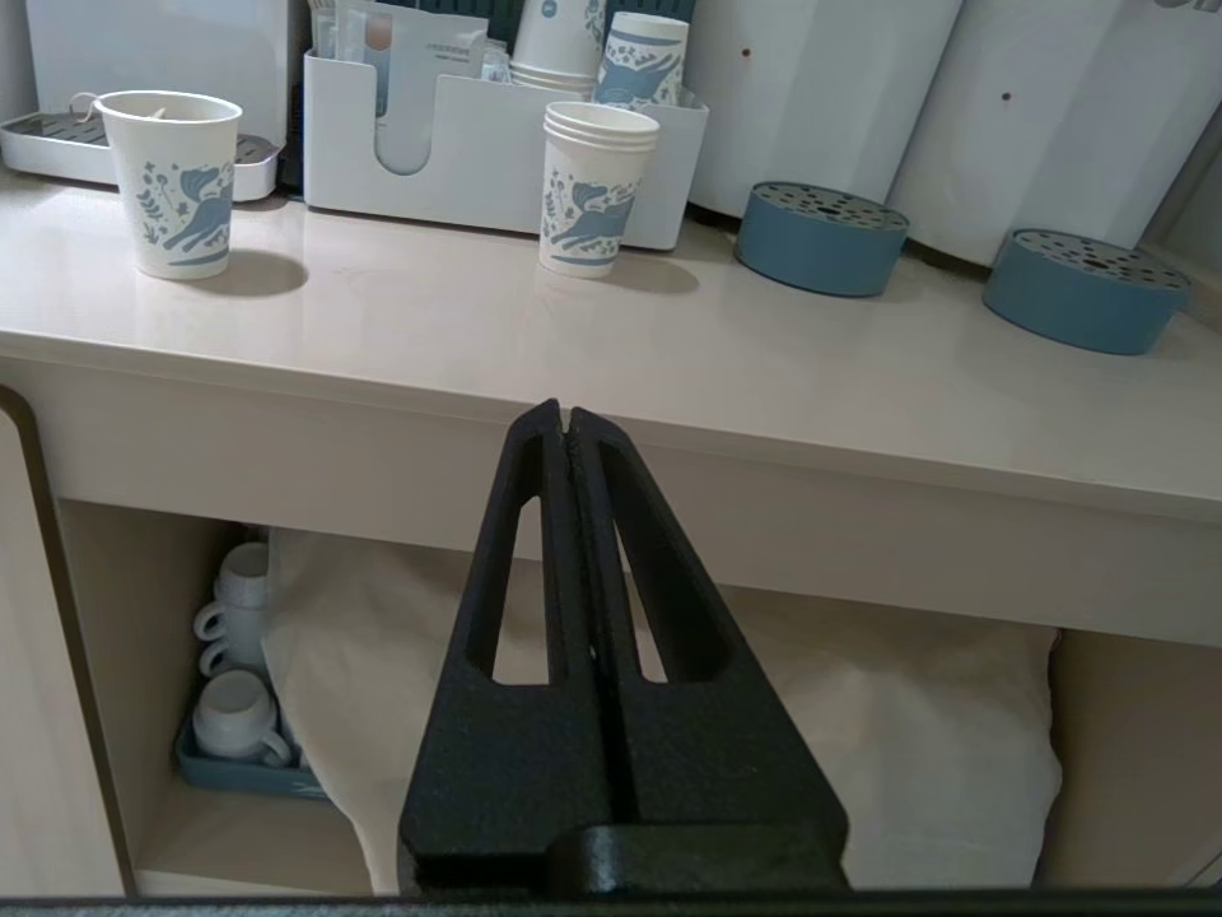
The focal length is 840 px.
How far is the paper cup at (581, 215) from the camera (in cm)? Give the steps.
Physical size ≈ 11.1 cm
Endpoints: (569, 275), (605, 107)
Apparent size = √((605 - 569)² + (275 - 107)²) = 172 px
Depth = focal length · physical size / apparent size = 840 · 11.1 / 172 = 54.2 cm
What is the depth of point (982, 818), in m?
0.72
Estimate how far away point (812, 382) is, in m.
0.48
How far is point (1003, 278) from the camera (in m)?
0.62
